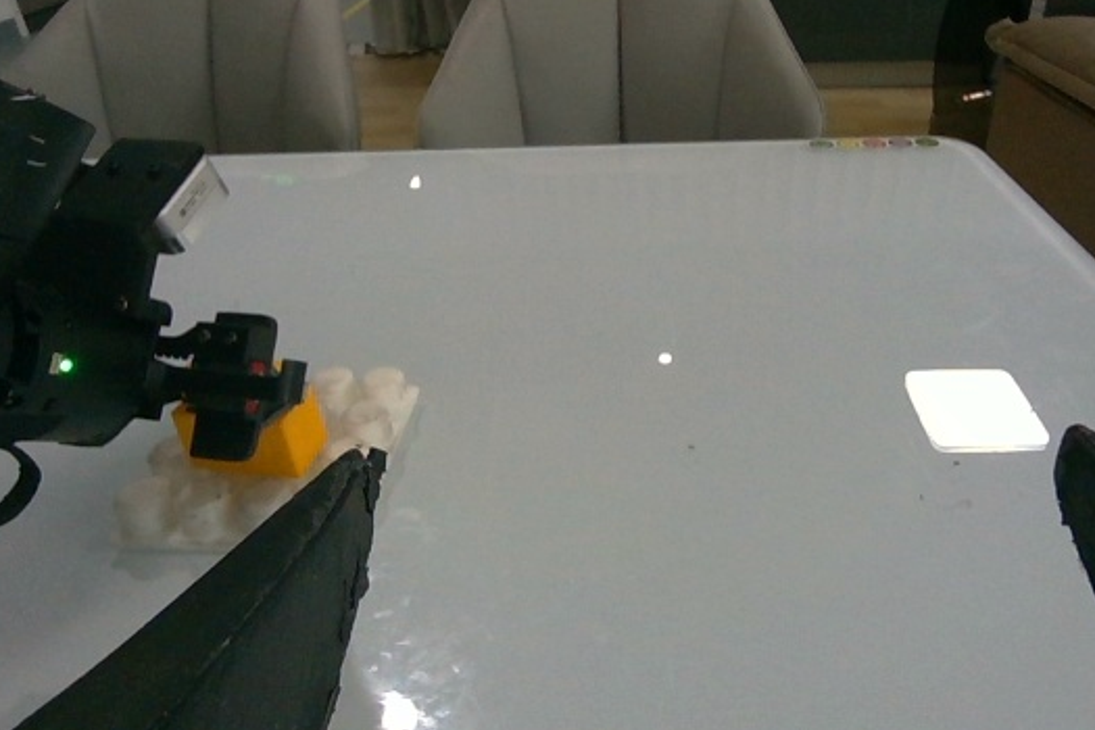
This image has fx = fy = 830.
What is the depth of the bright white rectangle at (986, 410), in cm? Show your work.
Physical size ≈ 7.3 cm
Edges: (916, 410), (1033, 410)
Apparent size = 1033 − 916 = 117 px
Distance from the camera = focal length × physical size ÷ apparent size = 830 × 7.3 ÷ 117 = 51.8 cm
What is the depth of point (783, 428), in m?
0.502
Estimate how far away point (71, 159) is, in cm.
25.2
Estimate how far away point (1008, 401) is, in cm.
52.0
